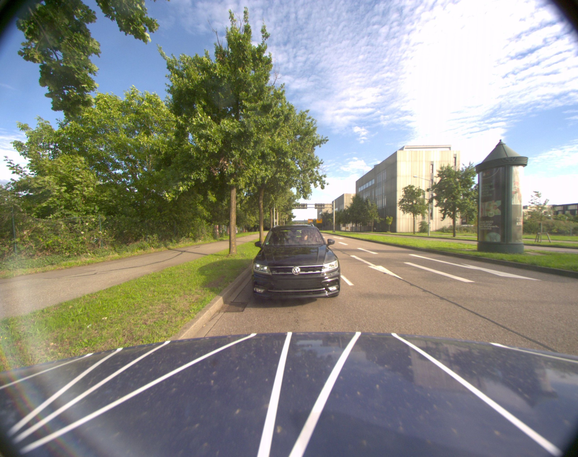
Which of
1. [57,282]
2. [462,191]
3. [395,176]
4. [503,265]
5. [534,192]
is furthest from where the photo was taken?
[395,176]

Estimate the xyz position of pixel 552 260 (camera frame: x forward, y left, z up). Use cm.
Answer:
(759, -982, -111)

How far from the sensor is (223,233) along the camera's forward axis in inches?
1082

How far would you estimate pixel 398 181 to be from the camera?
190 feet

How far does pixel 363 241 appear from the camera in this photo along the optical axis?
21.1 metres

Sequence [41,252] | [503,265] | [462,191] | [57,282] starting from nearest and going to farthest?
[57,282], [41,252], [503,265], [462,191]

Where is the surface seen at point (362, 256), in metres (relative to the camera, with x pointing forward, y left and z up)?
(10.88, -3.86, -1.40)

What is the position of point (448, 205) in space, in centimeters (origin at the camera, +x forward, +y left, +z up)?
(3066, -2400, 382)

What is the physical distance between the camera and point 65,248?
23.1ft

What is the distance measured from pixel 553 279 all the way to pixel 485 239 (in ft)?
14.6

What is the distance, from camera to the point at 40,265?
6.41m

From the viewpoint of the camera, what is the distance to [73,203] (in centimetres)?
887

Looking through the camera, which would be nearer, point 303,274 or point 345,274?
point 303,274

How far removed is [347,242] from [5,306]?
19.5m

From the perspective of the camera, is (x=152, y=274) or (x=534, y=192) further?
(x=534, y=192)

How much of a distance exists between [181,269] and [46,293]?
3321mm

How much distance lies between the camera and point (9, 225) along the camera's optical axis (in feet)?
19.2

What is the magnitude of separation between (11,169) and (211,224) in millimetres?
15764

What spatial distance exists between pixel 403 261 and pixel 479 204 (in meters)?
5.35

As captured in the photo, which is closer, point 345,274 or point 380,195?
point 345,274

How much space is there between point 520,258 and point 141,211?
65.8ft

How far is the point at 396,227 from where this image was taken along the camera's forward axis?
58.6m

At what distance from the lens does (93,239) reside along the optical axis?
31.1ft
